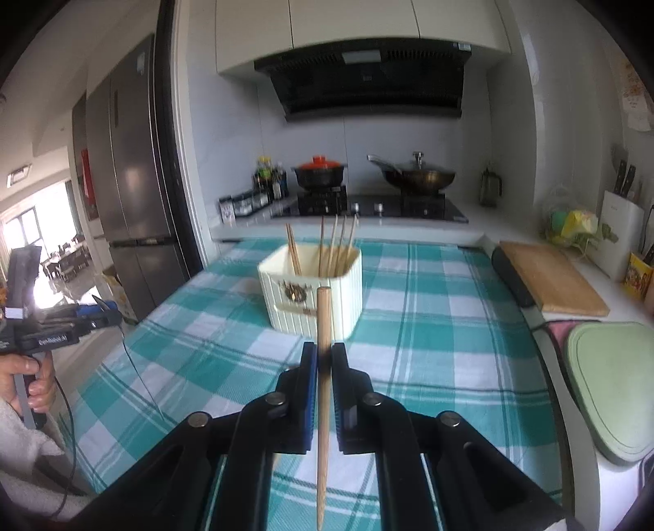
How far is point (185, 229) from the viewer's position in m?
0.926

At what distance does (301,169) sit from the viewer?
3.263 ft

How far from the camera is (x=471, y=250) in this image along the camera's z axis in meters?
0.698

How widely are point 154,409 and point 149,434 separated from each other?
0.161 ft

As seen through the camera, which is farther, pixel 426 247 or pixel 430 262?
pixel 426 247

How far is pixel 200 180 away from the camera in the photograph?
86.6cm

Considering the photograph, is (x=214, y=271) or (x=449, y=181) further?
(x=449, y=181)

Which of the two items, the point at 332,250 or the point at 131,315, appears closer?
the point at 332,250

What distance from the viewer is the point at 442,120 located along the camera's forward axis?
0.967 m

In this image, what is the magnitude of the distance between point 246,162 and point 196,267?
1.969 feet

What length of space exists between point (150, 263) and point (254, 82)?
1.164 meters

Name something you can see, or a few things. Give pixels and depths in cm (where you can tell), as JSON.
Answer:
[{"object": "green board", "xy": [613, 384]}, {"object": "cream utensil holder", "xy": [311, 294]}, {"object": "fridge", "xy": [131, 196], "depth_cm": 94.5}, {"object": "wooden chopstick", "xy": [322, 326]}, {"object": "wooden cutting board", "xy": [551, 281]}]

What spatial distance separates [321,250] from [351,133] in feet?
3.238

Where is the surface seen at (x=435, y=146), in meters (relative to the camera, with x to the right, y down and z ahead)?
(0.572, -0.688, 1.049)

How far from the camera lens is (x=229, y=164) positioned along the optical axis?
3.386 ft

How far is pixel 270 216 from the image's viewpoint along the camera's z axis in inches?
40.29

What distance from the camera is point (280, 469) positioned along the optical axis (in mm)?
236

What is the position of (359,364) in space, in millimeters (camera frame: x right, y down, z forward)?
(59, 131, 381)
